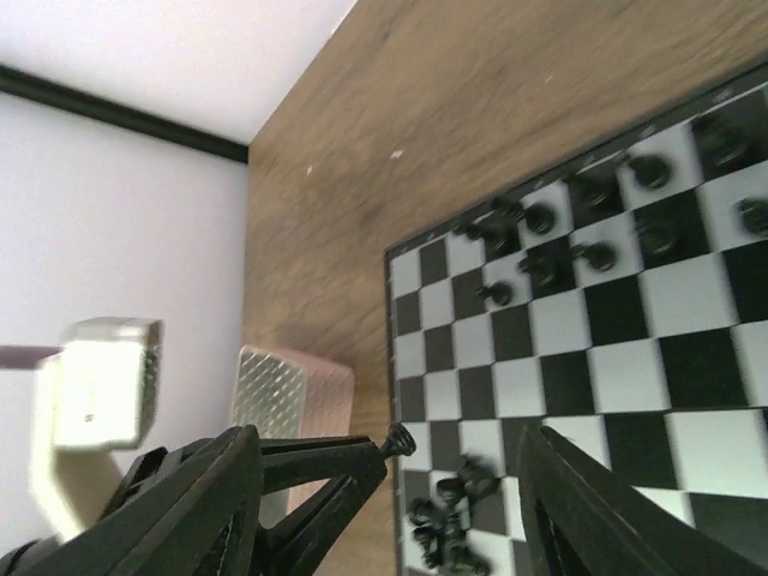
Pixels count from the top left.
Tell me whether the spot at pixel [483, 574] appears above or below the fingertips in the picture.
Below
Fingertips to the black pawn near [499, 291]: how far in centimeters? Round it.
20 cm
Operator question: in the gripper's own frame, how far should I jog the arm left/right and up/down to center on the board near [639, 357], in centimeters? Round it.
Right 12 cm; down 5 cm
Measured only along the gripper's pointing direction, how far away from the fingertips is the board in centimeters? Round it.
11 cm
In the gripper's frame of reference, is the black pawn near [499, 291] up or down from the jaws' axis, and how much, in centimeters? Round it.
Down 5 cm
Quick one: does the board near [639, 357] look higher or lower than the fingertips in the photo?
Higher
